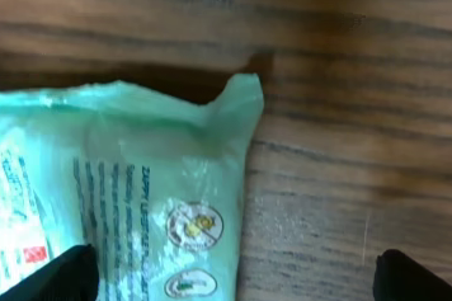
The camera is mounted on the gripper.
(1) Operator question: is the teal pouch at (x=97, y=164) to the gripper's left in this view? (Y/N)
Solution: Y
